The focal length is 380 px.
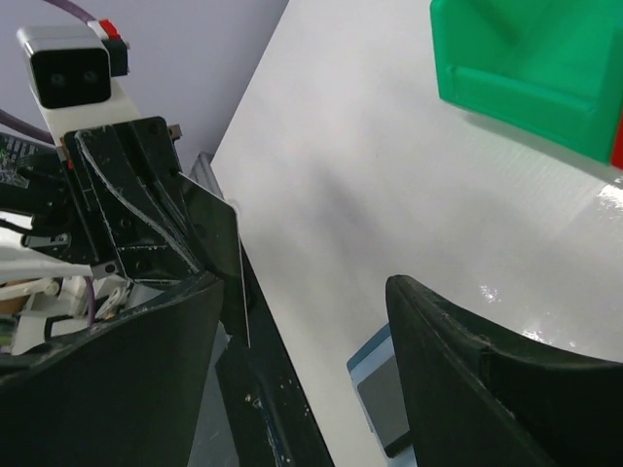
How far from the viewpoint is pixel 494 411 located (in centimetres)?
6.2

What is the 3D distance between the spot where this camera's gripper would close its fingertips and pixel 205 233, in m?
0.067

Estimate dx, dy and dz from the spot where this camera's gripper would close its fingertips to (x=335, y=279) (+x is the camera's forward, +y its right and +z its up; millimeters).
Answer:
(208, 27, -27)

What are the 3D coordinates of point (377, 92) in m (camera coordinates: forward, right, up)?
(0.368, 0.066, 0.133)

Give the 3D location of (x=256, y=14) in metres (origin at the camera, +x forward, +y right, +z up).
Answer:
(0.627, -0.087, 0.358)

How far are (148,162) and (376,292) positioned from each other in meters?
0.198

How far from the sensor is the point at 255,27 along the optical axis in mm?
638

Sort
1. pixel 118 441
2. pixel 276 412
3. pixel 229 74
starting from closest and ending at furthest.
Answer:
pixel 118 441
pixel 276 412
pixel 229 74

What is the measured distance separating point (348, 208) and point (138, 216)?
19.2cm

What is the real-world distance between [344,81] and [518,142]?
0.723 ft

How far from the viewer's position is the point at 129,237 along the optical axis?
245 mm

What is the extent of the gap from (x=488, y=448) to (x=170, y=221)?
0.639 feet

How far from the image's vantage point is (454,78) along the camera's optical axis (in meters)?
0.248

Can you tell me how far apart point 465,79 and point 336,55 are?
23.4 centimetres

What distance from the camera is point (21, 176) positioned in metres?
0.271

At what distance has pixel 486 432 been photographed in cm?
6.5

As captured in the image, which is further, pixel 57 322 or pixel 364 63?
pixel 57 322

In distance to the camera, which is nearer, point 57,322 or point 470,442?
point 470,442

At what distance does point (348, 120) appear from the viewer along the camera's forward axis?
1.294 feet

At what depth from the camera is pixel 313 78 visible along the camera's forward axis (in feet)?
1.528

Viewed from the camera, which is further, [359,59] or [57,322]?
[57,322]

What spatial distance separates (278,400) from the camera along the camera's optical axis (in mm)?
385

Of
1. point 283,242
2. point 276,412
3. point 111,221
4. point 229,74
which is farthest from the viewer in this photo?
point 229,74

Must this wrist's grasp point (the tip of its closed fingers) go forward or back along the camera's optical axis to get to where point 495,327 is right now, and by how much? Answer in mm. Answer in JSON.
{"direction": "back", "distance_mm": 62}

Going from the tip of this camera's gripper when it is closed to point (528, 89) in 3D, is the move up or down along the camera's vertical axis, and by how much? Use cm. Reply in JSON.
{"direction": "up", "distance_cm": 9.5}

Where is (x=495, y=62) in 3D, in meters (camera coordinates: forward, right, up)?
(0.257, 0.127, 0.114)

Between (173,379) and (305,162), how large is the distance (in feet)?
1.197
